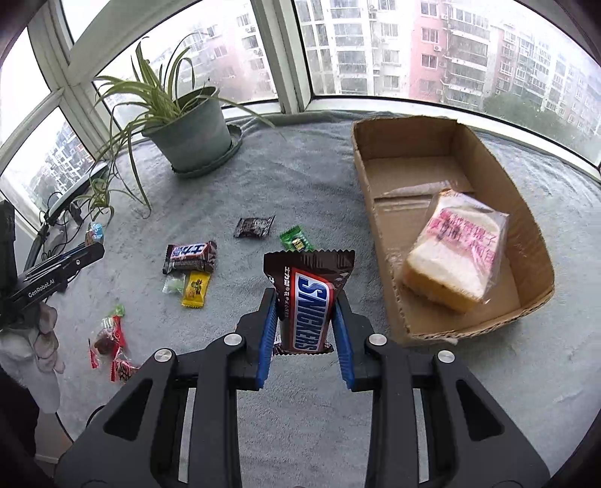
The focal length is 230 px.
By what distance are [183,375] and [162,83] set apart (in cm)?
40.7

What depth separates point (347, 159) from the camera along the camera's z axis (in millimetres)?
315

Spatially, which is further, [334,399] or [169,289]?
[169,289]

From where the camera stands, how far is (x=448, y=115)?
1.064 feet

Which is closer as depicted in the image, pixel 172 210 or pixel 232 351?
pixel 232 351

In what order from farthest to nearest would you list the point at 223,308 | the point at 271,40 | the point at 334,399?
the point at 271,40, the point at 223,308, the point at 334,399

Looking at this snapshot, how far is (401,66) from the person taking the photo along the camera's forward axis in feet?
0.99

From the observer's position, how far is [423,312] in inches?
7.11

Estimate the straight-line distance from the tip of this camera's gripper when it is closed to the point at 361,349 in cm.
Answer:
5.7

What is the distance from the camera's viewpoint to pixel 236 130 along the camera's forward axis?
414mm

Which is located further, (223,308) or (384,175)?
(384,175)

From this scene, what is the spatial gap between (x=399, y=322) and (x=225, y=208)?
258mm

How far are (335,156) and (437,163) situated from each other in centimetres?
15.1

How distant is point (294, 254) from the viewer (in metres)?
0.10

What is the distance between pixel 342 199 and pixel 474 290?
18.1 cm

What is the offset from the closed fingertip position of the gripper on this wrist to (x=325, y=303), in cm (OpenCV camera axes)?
(1.0, -0.6, -2.6)

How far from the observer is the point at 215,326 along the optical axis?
216mm

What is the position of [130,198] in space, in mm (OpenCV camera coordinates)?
(-367, -84, 392)

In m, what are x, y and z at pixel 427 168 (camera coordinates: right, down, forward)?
(0.173, -0.095, 0.275)

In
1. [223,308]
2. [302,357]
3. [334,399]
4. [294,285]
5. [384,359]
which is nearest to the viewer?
[384,359]

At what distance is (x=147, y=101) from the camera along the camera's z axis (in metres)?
0.26

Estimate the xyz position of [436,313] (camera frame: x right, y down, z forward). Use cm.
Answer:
(12.2, 6.9, 17.7)

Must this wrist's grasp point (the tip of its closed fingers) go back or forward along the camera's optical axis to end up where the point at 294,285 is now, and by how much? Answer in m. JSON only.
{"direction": "back", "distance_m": 0.027}

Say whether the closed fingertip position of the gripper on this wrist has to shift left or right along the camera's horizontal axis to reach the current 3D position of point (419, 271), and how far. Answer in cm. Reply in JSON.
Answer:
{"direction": "right", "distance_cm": 9.5}

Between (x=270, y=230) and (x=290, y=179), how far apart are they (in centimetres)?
8.6

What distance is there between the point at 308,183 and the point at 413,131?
16.4 centimetres

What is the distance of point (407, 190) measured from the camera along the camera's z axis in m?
0.26
